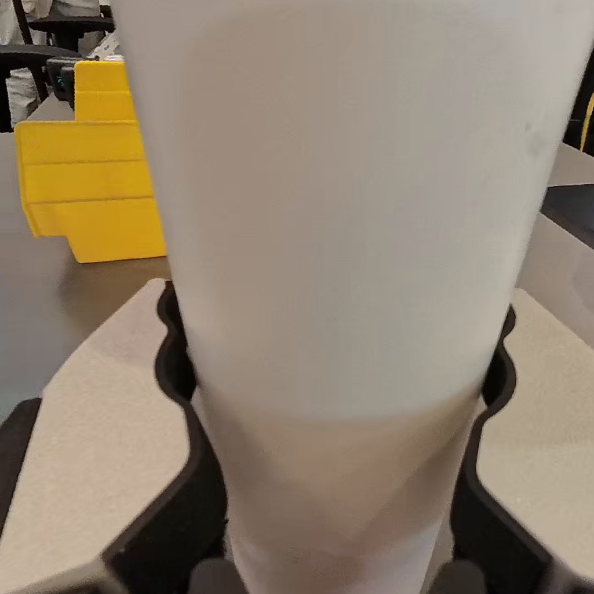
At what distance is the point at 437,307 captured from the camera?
72 millimetres

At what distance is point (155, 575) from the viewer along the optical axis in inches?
2.60

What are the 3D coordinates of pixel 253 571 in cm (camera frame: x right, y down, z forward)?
(-1.2, 7.8, 13.0)

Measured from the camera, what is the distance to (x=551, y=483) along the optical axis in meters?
0.066

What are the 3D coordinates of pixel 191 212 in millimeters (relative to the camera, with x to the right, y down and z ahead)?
(-15, -12, 71)

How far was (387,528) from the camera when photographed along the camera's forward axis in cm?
10.8

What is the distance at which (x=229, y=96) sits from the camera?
0.058 metres

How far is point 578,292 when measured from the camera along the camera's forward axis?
325mm

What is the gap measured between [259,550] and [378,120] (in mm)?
112

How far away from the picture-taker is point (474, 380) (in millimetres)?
90

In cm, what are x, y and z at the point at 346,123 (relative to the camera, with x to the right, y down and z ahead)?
(0.6, -2.0, 5.6)

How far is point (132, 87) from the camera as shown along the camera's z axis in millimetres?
69

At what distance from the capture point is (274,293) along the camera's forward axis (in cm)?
7.2
